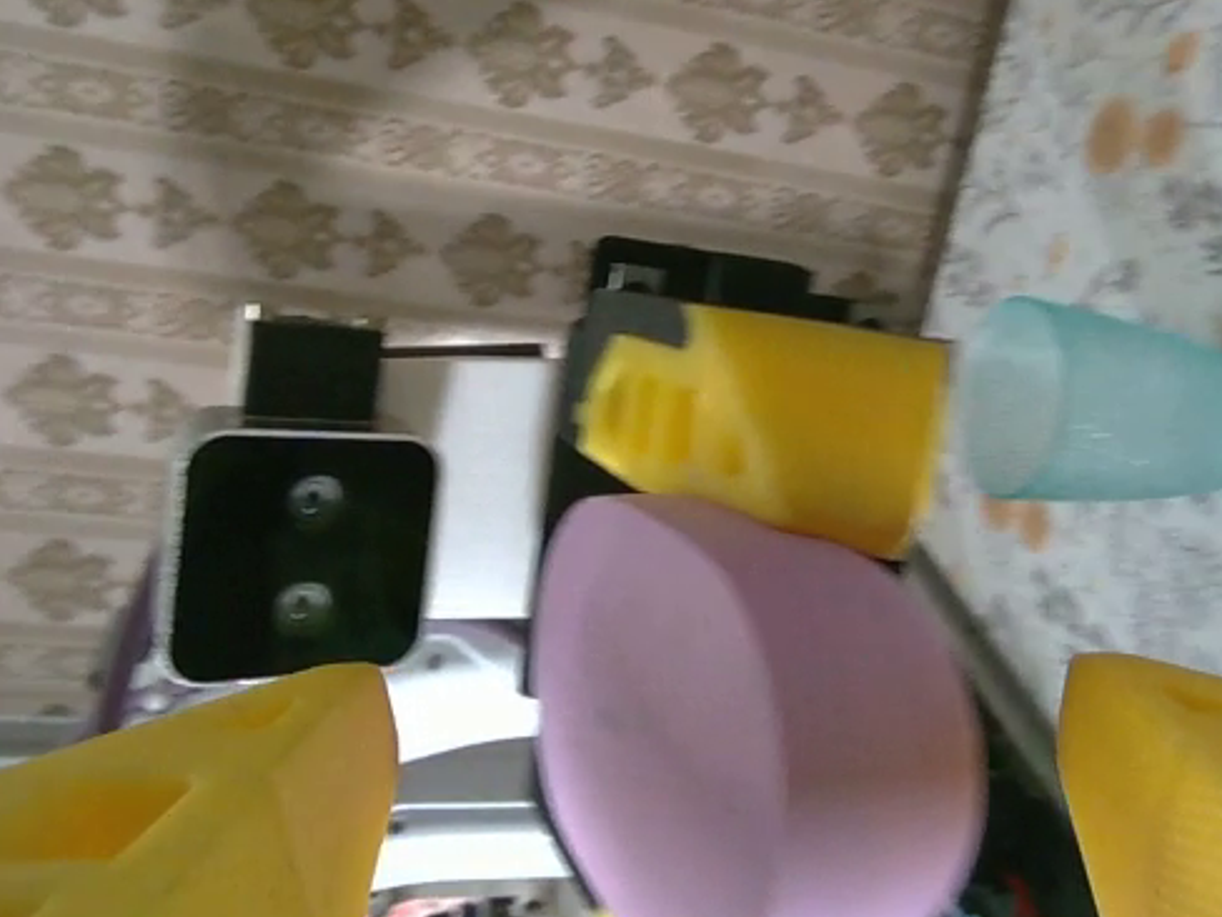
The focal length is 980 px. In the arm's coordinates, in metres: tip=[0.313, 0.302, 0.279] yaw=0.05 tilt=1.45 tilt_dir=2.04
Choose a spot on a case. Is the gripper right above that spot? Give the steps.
Case: at (744, 722)
Where the gripper would land: (728, 705)
Error right in the image ≈ 0.012 m
Error up in the image ≈ -0.006 m
Image right, in the arm's axes = (cos(yaw), sin(yaw)) = (cos(0.05), sin(0.05)) = (0.999, 0.050)
Image up, in the arm's axes = (-sin(yaw), cos(yaw)) = (-0.050, 0.999)
Move = error right · image right + error up · image up = 0.012 · (0.999, 0.050) + (-0.006) · (-0.050, 0.999) = (0.012, -0.005) m
Goal = tip + move = (0.313, 0.302) + (0.012, -0.005) = (0.325, 0.297) m
Length of the move = √(0.012² + (-0.005)²) = 0.013 m
Lined up (within 0.02 m)? 0.013 < 0.02, so yes
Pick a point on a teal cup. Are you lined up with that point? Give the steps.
Teal cup: at (1110, 432)
Where the gripper would land: (728, 705)
Error right in the image ≈ -0.143 m (measured parallel to the ground, though from here the point appears right of the landing spot)
Error up in the image ≈ 0.157 m
Image right, in the arm's axes = (cos(yaw), sin(yaw)) = (cos(0.05), sin(0.05)) = (0.999, 0.050)
Image up, in the arm's axes = (-sin(yaw), cos(yaw)) = (-0.050, 0.999)
Move = error right · image right + error up · image up = -0.143 · (0.999, 0.050) + 0.157 · (-0.050, 0.999) = (-0.151, 0.150) m
Goal = tip + move = (0.313, 0.302) + (-0.151, 0.150) = (0.162, 0.452) m
Length of the move = √((-0.151)² + 0.150²) = 0.213 m
Lined up (within 0.02 m)? 0.213 ≥ 0.02, so no
